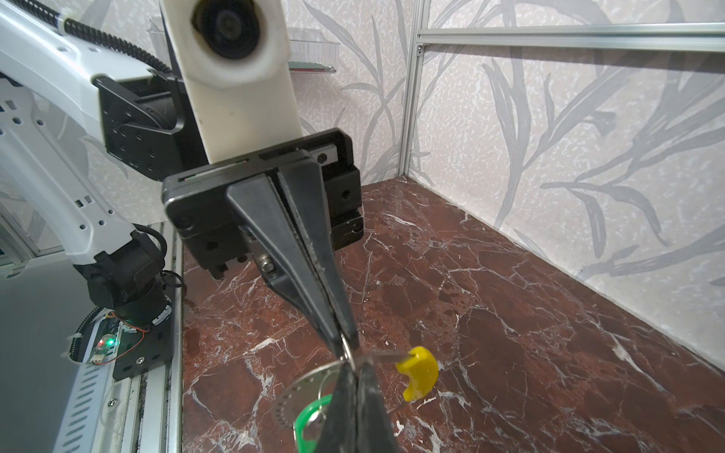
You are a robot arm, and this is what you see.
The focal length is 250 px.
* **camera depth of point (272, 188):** 11.8 cm
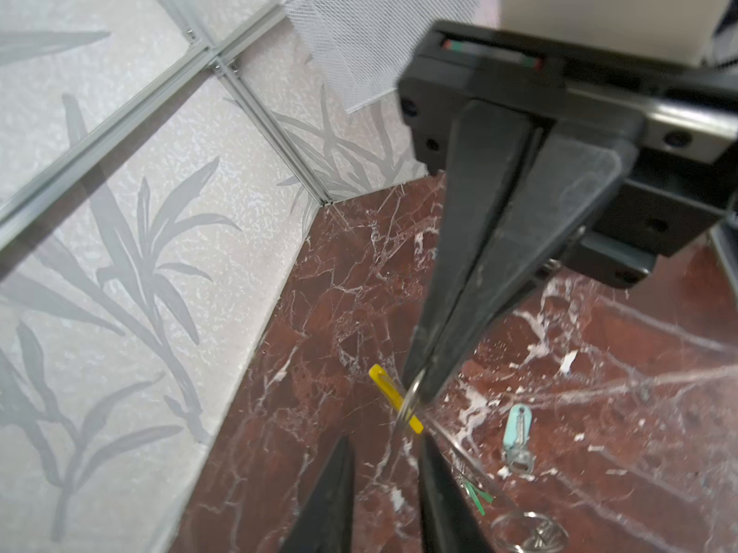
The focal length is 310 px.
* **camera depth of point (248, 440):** 52.1 cm
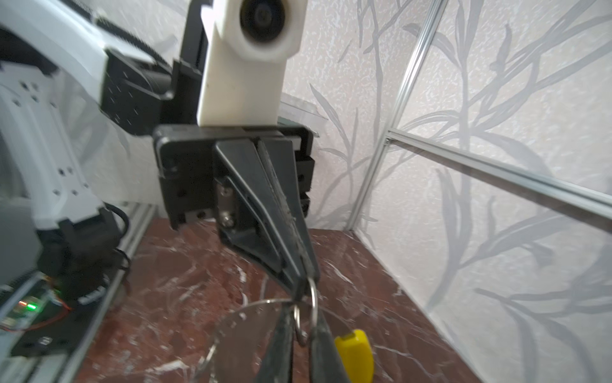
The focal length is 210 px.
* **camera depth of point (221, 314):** 41.8 cm
